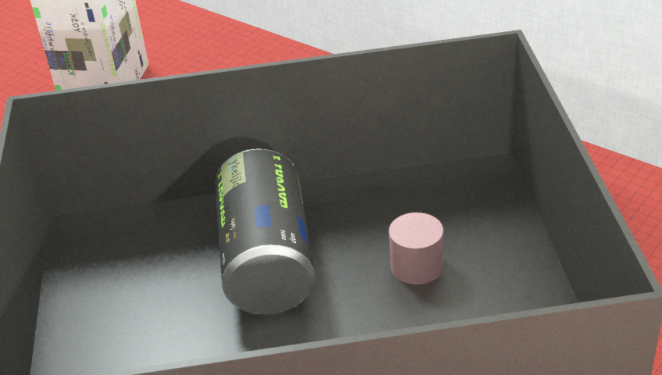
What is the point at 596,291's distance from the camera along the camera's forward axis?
2.302 feet

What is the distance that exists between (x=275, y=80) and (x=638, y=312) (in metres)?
0.346

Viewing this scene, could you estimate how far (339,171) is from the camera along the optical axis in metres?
0.877

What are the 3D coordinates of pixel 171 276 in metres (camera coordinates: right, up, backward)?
(-0.122, -0.068, -0.800)

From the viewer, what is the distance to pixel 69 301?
0.787m

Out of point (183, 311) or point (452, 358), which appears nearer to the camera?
point (452, 358)

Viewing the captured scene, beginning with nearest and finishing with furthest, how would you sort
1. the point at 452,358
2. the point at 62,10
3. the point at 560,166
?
the point at 452,358
the point at 560,166
the point at 62,10

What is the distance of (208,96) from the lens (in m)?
0.815

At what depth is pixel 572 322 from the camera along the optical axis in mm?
590

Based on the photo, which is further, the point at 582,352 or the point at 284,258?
the point at 284,258

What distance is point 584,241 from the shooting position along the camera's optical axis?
71.3 centimetres

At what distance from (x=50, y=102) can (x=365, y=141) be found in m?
0.252

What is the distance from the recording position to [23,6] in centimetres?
116.4

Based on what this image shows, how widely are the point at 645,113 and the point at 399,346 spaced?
0.793 meters

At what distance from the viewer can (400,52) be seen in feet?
2.667

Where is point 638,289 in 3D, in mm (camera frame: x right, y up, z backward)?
(181, -60, -616)

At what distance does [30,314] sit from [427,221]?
11.68 inches
